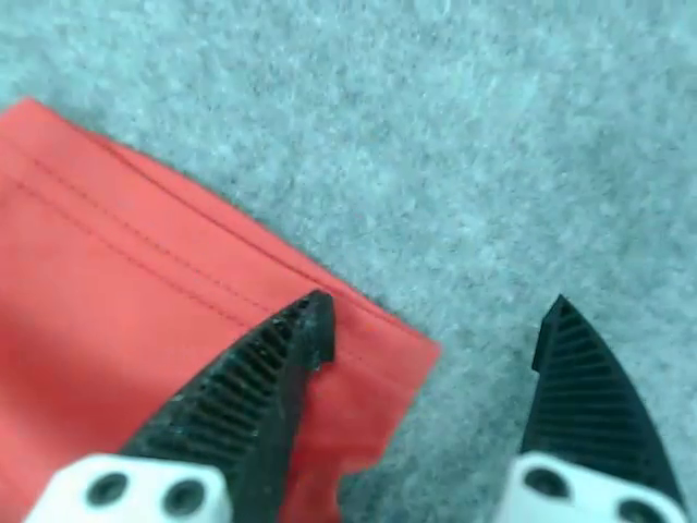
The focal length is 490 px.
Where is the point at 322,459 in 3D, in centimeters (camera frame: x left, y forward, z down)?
(0.5, 12.9, 5.3)

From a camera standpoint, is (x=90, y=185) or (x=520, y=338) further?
(x=520, y=338)

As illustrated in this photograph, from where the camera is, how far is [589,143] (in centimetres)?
13.2

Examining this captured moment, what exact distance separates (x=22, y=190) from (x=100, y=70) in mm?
33

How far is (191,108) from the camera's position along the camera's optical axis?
0.384 feet

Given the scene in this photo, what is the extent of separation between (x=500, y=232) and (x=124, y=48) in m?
0.102

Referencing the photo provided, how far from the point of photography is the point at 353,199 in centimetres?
12.5

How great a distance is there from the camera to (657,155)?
13.6 cm

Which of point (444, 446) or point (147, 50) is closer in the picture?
point (147, 50)

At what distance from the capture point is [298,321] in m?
0.115

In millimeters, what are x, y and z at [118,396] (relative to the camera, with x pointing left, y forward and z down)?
(55, 121, 34)

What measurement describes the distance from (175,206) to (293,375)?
0.159 ft

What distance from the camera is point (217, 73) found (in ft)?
0.384

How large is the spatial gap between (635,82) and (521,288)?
6.3 cm

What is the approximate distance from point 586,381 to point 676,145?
8.1 centimetres

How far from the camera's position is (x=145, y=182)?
0.380ft

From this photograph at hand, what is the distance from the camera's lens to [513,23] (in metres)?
0.125

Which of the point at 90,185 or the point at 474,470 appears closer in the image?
the point at 90,185

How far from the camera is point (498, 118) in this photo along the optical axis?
0.127m

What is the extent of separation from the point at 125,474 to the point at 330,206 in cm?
7.3

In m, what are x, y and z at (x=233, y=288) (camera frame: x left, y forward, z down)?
(0.027, 0.121, 0.008)
